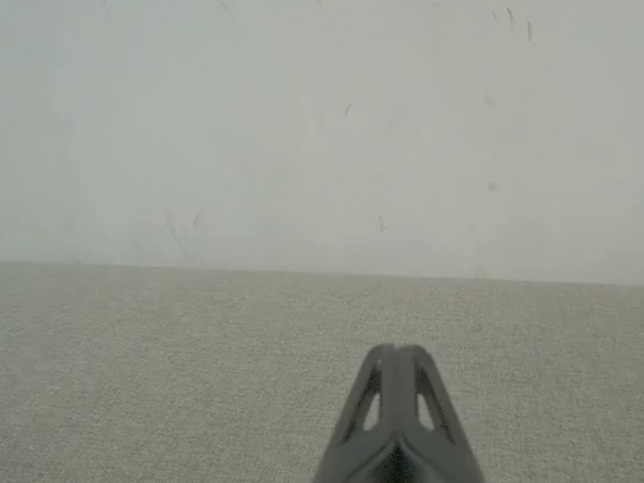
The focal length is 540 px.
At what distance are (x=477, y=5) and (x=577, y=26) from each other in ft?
0.306

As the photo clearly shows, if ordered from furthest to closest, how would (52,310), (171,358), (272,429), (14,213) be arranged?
(14,213) → (52,310) → (171,358) → (272,429)

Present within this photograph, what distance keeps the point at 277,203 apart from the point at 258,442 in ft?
1.310

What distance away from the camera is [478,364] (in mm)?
334

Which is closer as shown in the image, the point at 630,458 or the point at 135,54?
the point at 630,458

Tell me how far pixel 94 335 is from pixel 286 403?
0.593ft

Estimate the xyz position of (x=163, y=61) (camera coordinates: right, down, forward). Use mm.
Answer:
(-164, -188, 613)

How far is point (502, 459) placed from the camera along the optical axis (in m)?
0.258

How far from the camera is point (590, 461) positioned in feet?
0.817

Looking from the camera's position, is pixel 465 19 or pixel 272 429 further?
pixel 465 19

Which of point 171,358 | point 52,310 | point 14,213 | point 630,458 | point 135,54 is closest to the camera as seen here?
point 630,458

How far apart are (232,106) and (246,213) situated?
0.130m

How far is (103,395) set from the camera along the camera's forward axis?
1.146ft

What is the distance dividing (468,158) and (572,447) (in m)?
0.364

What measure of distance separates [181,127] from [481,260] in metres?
0.376

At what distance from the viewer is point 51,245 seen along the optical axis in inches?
31.56

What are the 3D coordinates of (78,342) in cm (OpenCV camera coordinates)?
(-17.6, 7.5, 41.5)

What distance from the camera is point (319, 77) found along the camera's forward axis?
0.571 m

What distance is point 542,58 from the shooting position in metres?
0.498

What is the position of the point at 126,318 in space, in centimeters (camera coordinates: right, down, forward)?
(-15.1, 6.1, 44.1)

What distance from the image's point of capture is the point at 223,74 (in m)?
0.600

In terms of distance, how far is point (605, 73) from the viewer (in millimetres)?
488

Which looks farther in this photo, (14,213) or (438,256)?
(14,213)
